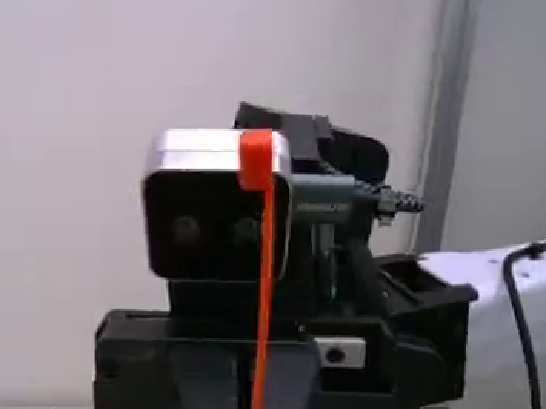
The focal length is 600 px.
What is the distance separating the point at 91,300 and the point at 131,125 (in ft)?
0.938

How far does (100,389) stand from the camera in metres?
0.185

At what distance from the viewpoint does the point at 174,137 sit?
6.82 inches

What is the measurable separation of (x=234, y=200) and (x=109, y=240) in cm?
77.2

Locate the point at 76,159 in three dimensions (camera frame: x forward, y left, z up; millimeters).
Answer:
(861, 289, 67)

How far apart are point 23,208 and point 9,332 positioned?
0.699 feet

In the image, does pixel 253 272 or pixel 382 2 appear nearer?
pixel 253 272

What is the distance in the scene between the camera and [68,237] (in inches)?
35.05

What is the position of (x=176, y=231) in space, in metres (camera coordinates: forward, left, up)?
(0.174, 0.029, -0.008)

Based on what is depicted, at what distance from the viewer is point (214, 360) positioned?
175 millimetres

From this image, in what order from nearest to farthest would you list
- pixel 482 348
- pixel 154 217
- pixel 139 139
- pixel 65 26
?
1. pixel 154 217
2. pixel 482 348
3. pixel 65 26
4. pixel 139 139

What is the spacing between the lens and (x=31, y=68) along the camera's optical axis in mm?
818

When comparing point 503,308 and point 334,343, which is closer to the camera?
point 334,343

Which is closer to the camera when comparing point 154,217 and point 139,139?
point 154,217

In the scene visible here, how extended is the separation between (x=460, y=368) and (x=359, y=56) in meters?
0.649

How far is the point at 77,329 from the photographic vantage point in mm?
933

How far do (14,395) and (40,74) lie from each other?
527mm

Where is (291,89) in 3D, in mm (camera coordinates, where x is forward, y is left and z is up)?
(884, -24, 164)

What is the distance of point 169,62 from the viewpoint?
0.847m

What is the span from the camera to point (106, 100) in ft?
2.777

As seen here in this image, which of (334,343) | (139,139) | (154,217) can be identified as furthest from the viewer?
(139,139)

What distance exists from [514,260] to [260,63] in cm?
58.8

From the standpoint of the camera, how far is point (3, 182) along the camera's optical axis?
33.59 inches
